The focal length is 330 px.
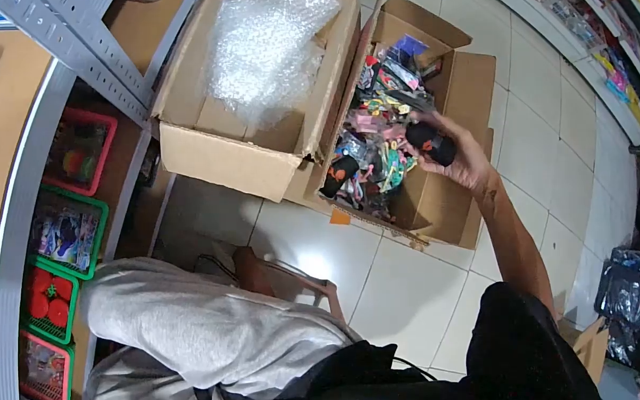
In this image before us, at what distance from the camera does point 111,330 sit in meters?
0.379

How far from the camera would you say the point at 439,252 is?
1128mm

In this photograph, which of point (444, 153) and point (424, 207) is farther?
point (424, 207)

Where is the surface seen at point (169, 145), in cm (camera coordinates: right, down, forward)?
(-20.9, -8.2, 42.7)

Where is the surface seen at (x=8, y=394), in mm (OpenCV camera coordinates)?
(-347, 205, 188)

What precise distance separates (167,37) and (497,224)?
23.14 inches

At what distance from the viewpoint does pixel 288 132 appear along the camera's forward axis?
2.073 ft

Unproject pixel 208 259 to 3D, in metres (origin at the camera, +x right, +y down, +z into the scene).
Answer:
(-0.316, 0.165, 0.884)

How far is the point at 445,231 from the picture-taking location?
549 millimetres

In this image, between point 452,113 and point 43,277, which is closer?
point 43,277

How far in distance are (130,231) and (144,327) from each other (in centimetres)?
41.7

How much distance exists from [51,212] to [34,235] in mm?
55

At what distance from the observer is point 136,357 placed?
50.6 centimetres

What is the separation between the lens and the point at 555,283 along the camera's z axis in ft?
4.197

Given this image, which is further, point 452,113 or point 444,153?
point 452,113

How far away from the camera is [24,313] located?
15.30 inches

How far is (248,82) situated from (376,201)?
0.329m

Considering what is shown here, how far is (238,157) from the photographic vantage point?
1.465 ft

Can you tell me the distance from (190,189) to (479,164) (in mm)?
769

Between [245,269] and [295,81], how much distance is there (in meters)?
0.483

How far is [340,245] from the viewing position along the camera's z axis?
162.6 cm
